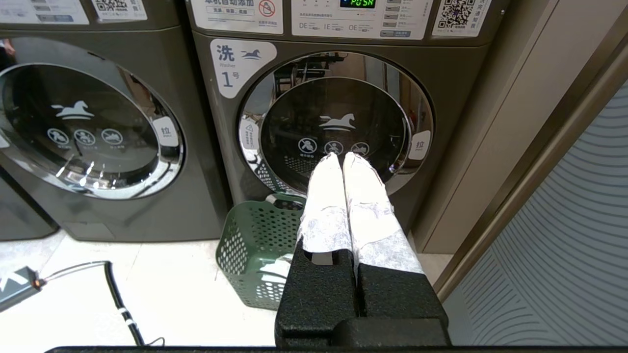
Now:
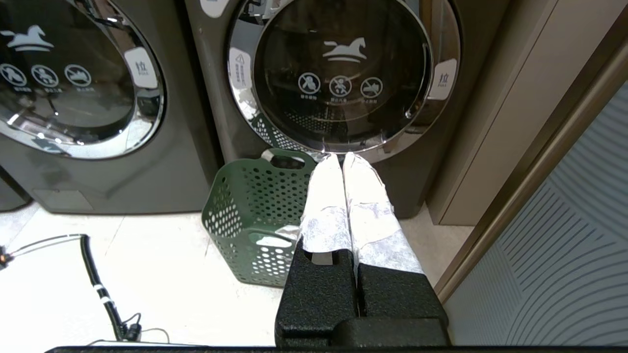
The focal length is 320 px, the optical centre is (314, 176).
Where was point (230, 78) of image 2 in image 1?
[241, 141]
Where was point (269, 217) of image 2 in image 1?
[271, 247]
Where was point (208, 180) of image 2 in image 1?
[219, 216]
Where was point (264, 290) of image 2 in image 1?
[267, 313]
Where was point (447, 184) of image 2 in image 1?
[428, 220]
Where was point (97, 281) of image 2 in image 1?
[121, 305]
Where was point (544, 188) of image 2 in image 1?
[486, 256]
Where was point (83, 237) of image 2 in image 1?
[107, 264]
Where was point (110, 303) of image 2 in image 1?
[133, 324]
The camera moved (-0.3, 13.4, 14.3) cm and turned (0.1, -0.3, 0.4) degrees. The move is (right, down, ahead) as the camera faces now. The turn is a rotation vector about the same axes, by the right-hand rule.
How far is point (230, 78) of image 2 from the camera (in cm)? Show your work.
In image 1: (241, 141)
Lens distortion: small
Without the rotation = (241, 141) rotated by (-0.1, 0.3, -0.4) degrees = (243, 142)
Disparity in y = 142 - 78 = 64 px
Pixels from centre = 142 - 176 = -34 px
Depth = (focal length × move down - pixels from centre × move ahead) / disparity = (320 × 13.4 - (-34) × 14.3) / 64 = (4288 - (-486.2)) / 64 = 4774.2 / 64 = 74.6 cm
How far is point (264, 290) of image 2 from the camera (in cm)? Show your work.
In image 1: (267, 313)
Lens distortion: small
Without the rotation = (267, 313) rotated by (-0.1, 0.3, -0.4) degrees = (270, 314)
Disparity in y = 314 - 290 = 24 px
Pixels from centre = 314 - 176 = 138 px
Depth = (focal length × move down - pixels from centre × move ahead) / disparity = (320 × 13.4 - 138 × 14.3) / 24 = (4288 - 1973.4) / 24 = 2314.6 / 24 = 96.4 cm
